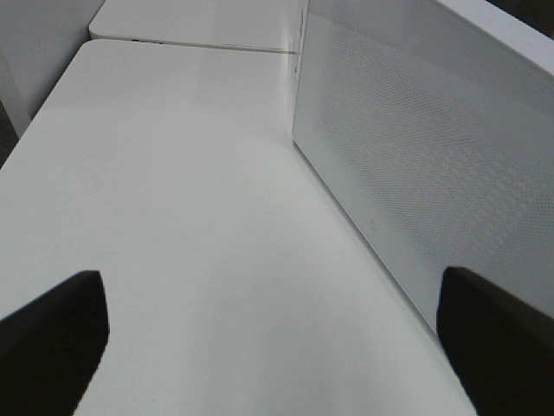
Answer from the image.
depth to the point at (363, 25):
35.6cm
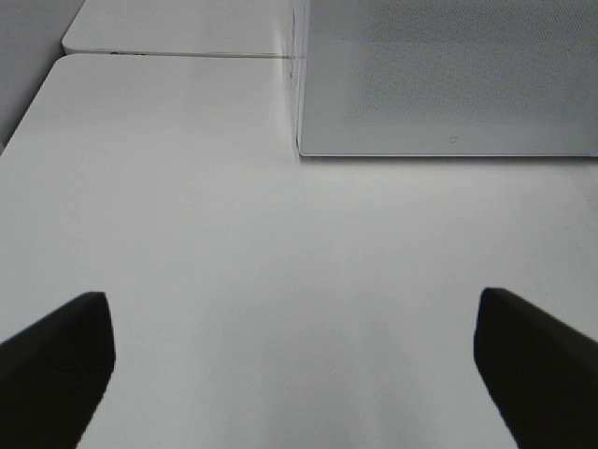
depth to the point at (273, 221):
47.2cm
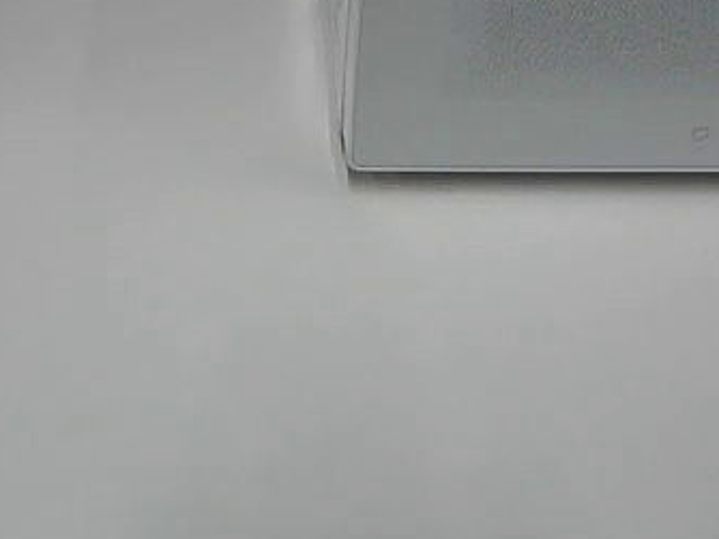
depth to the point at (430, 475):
43.1cm
